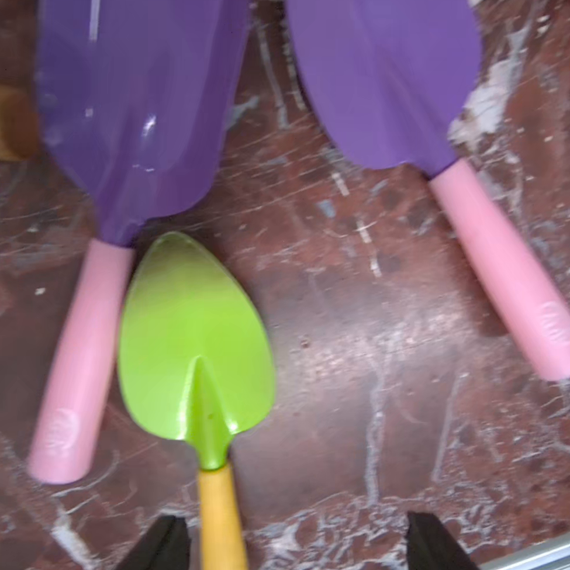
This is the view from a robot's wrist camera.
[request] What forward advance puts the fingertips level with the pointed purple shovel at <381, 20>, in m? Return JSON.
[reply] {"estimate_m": 0.127}
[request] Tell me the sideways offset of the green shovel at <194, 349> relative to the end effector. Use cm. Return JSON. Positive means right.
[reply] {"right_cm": -4.8}
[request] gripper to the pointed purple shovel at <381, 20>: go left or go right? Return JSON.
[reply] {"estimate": "right"}
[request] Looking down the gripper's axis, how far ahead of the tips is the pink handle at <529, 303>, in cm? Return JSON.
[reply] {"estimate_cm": 9.1}
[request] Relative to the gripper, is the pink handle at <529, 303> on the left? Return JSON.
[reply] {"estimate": false}
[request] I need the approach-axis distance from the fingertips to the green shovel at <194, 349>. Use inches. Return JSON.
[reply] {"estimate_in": 3.9}
